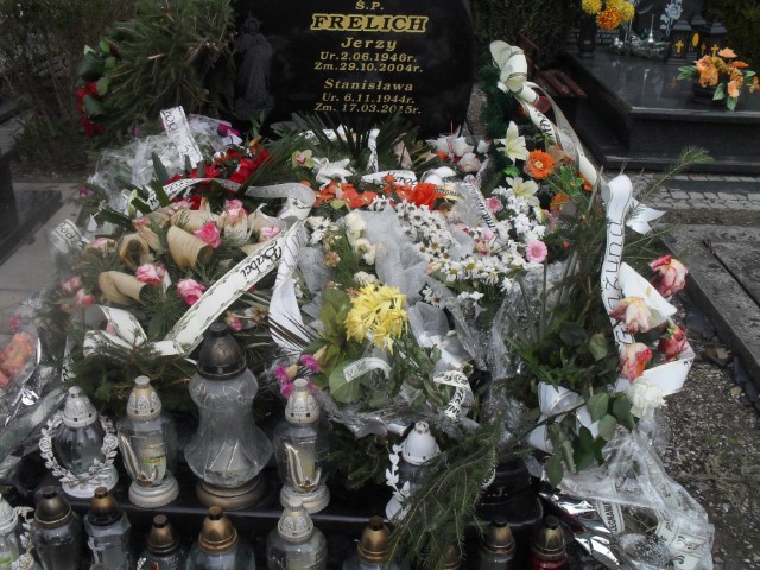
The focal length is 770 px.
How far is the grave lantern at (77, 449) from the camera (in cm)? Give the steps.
Opposite edges: (77, 386), (78, 499)
Real span ≈ 20.6 cm
Span in pixels = sqrt((78 - 77)^2 + (499 - 386)^2) = 113 px
Distance from the camera = focal length * real span / span in pixels = 770 * 20.6 / 113 = 140.4 cm
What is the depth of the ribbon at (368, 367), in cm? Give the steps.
Opposite edges: (342, 371), (390, 366)
Real span ≈ 10.3 cm
Span in pixels = sqrt((390 - 342)^2 + (371 - 366)^2) = 48 px
Distance from the camera = focal length * real span / span in pixels = 770 * 10.3 / 48 = 165.2 cm
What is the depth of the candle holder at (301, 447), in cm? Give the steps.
Opposite edges: (299, 378), (310, 514)
Real span ≈ 27.1 cm
Span in pixels = sqrt((310 - 299)^2 + (514 - 378)^2) = 136 px
Distance from the camera = focal length * real span / span in pixels = 770 * 27.1 / 136 = 153.4 cm
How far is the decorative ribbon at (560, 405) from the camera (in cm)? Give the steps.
Opposite edges: (550, 384), (550, 453)
Real span ≈ 13.1 cm
Span in pixels = 453 - 384 = 69 px
Distance from the camera = focal length * real span / span in pixels = 770 * 13.1 / 69 = 146.2 cm
